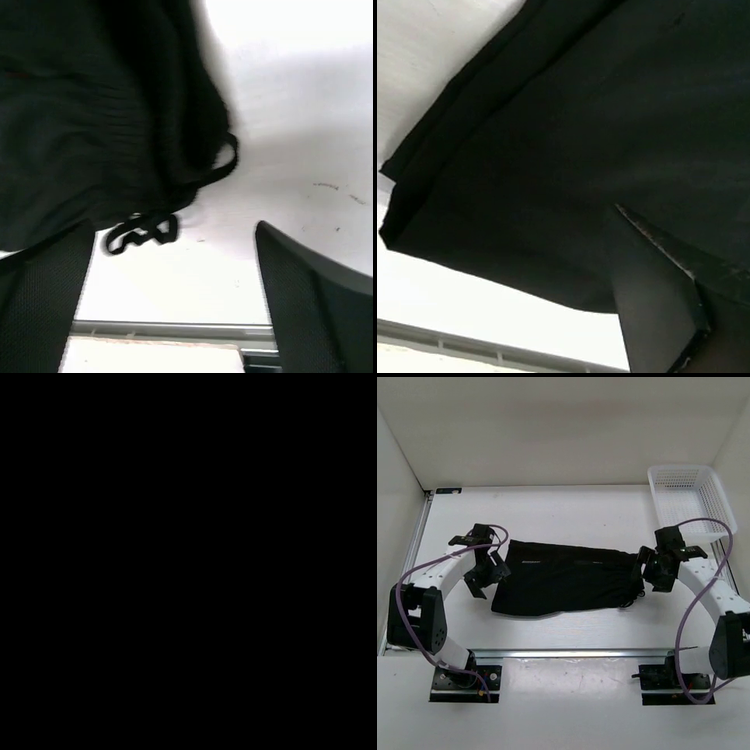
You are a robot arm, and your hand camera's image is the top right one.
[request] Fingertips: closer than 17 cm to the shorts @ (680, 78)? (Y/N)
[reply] Y
